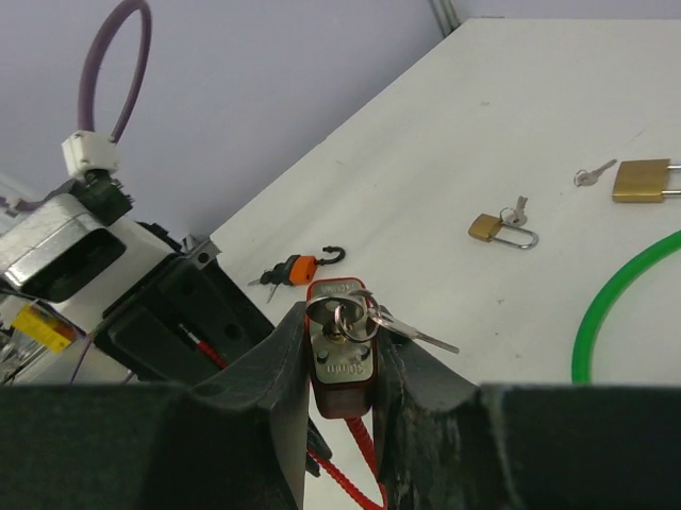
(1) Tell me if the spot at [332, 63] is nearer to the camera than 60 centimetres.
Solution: No.
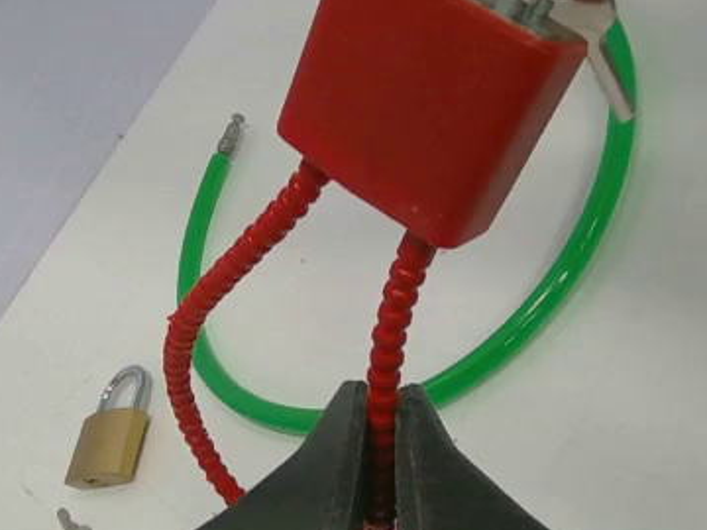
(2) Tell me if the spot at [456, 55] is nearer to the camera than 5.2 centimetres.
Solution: No.
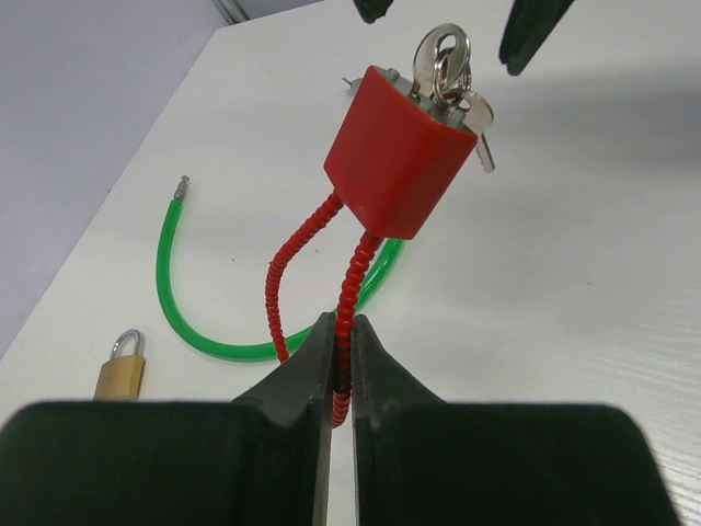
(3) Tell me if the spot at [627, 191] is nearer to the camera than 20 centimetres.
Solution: No.
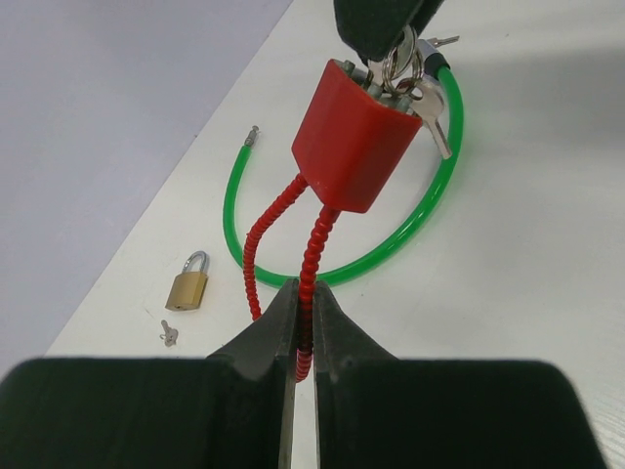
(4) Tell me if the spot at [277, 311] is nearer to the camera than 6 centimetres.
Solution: No.
